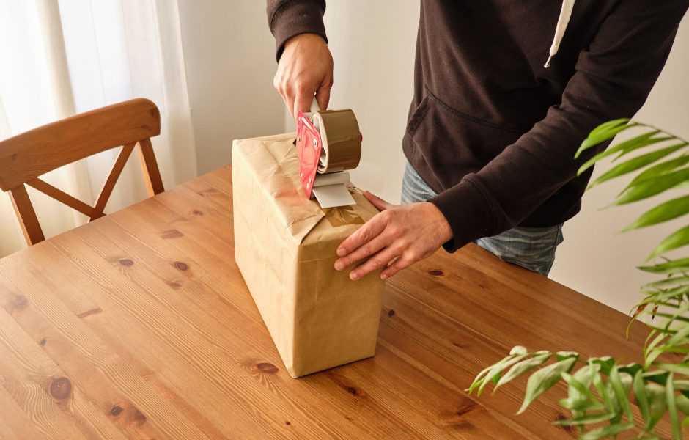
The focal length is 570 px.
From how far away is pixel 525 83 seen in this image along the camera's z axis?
1.07m

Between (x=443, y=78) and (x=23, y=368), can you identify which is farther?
(x=443, y=78)

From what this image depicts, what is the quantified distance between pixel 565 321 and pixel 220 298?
615 mm

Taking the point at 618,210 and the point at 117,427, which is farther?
the point at 618,210

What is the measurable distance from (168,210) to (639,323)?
0.96 meters

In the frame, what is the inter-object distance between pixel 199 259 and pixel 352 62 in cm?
143

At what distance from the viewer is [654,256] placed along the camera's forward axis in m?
0.36

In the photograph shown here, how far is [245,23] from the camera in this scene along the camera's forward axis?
87.2 inches

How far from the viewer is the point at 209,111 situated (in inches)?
87.5

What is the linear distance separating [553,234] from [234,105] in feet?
4.88

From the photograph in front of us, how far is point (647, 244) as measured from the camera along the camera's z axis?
180 cm

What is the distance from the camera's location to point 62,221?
1.79m

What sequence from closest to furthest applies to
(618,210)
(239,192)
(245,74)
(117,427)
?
(117,427) < (239,192) < (618,210) < (245,74)

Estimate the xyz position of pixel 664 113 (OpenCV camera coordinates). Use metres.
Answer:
(0.94, -0.31, 1.66)

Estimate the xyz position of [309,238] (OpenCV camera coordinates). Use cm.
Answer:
(-5, 3, 78)

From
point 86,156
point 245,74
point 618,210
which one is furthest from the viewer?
point 245,74

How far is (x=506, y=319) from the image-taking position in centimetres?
100

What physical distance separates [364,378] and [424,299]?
8.6 inches

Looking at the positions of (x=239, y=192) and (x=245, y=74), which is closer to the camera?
(x=239, y=192)

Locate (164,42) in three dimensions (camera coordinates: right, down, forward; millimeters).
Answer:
(-579, -569, 1821)

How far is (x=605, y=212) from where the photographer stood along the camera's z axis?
1815 millimetres

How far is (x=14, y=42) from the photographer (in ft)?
4.99

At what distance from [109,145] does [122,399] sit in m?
0.66
